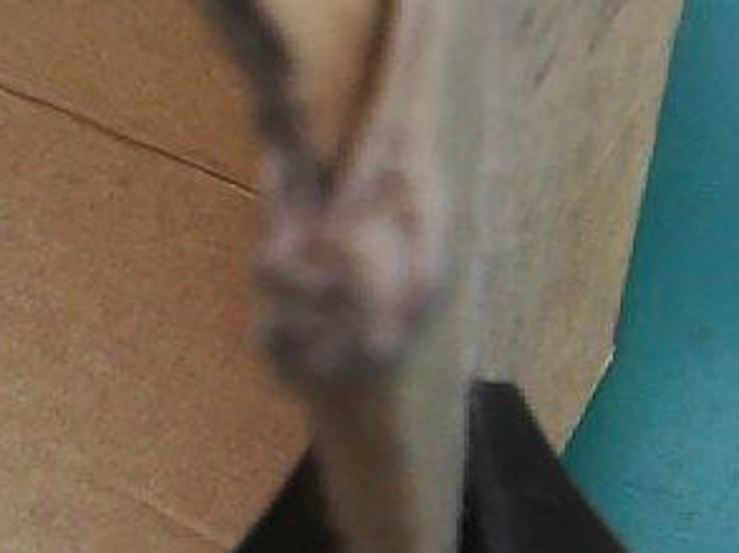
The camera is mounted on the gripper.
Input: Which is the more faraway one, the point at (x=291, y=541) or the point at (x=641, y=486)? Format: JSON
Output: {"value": "point at (x=641, y=486)"}
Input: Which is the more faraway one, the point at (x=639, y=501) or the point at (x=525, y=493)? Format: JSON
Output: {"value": "point at (x=639, y=501)"}
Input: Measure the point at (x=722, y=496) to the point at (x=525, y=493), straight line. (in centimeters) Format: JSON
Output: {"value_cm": 15.7}
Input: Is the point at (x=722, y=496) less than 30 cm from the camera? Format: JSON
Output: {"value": true}
